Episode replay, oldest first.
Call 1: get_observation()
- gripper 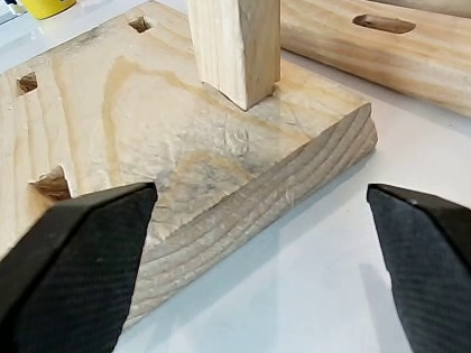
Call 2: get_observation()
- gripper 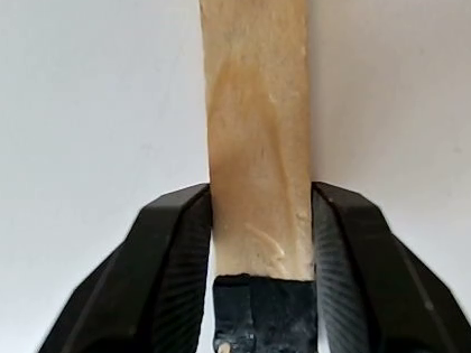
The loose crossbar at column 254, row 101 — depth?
About 8.7 cm.

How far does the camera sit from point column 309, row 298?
About 9.1 cm.

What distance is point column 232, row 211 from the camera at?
About 9.1 cm.

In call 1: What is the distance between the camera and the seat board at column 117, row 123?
About 14.3 cm.

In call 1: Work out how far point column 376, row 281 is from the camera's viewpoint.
About 10.2 cm.

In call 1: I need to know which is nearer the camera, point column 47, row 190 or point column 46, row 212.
Point column 46, row 212.

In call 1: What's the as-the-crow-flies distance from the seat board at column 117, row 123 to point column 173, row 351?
About 8.9 cm.

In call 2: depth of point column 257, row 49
About 8.5 cm.

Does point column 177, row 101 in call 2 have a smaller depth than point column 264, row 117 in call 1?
Yep.

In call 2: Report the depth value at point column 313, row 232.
About 8.9 cm.

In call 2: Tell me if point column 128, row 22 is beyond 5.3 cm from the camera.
Yep.

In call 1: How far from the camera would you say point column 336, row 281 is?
About 10.6 cm.

